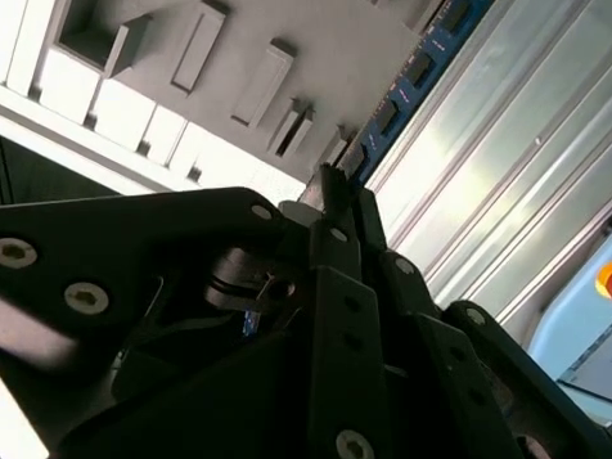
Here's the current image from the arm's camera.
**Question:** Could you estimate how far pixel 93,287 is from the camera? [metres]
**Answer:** Around 0.074 m.

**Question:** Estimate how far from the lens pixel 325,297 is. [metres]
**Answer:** Around 0.093 m.

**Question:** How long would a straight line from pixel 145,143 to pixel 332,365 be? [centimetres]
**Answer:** Around 32.1 cm.

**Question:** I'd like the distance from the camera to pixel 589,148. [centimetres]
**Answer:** Around 35.6 cm.

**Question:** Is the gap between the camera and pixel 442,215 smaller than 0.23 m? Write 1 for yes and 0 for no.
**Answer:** 0

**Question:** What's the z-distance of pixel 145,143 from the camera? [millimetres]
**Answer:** Around 364 mm.

